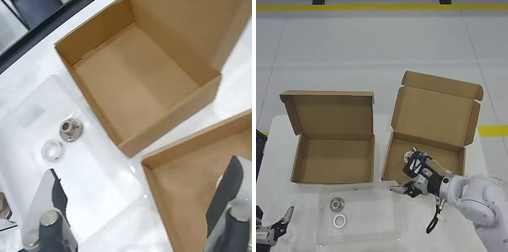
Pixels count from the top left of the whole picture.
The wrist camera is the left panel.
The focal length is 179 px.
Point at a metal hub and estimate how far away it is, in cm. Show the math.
Location: (70, 131)
Edges: (71, 117), (71, 142)
Apparent span = 142 - 117 = 25 px
Real span ≈ 5.4 cm
Distance from the camera = focal length · real span / apparent span = 179 · 5.4 / 25 = 38.7 cm
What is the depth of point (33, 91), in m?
0.46
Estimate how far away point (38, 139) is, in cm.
41.0
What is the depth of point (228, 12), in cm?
23.1
